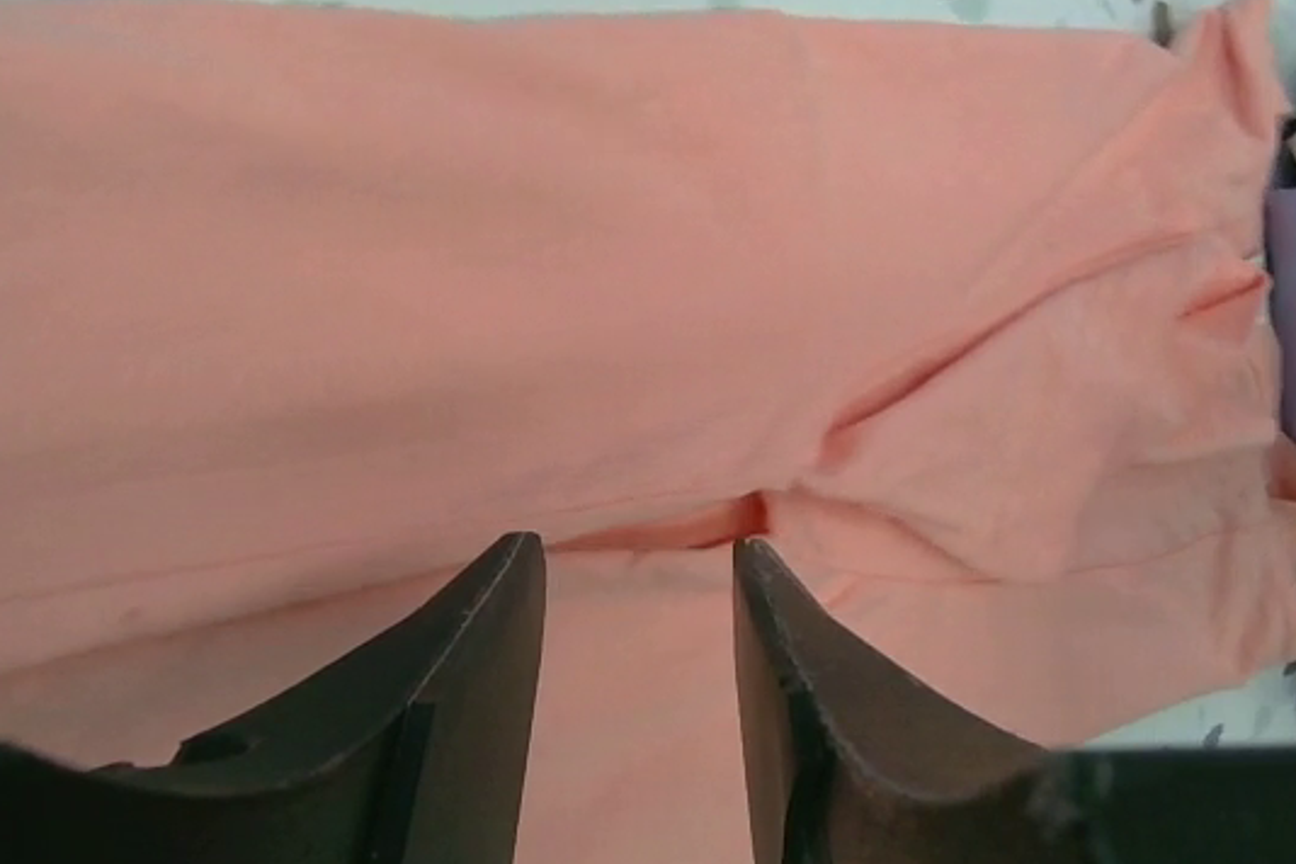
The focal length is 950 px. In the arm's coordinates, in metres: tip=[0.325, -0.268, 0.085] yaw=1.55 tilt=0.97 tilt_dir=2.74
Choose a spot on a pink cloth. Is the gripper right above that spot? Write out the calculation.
Pink cloth: pixel (292, 302)
Where the gripper would land: (501, 521)
Error right in the picture ≈ -0.042 m
Error up in the picture ≈ 0.046 m
Picture right, in the arm's axes = (cos(yaw), sin(yaw)) = (cos(1.55), sin(1.55)) = (0.021, 1.000)
Picture up, in the arm's axes = (-sin(yaw), cos(yaw)) = (-1.000, 0.021)
Move = error right × picture right + error up × picture up = -0.042 × (0.021, 1.000) + 0.046 × (-1.000, 0.021) = (-0.047, -0.041) m
New position = tip + move = (0.325, -0.268) + (-0.047, -0.041) = (0.278, -0.309) m
Length of the move = √((-0.047)² + (-0.041)²) = 0.062 m
Lined up (within 0.02 m)? 0.062 ≥ 0.02, so no
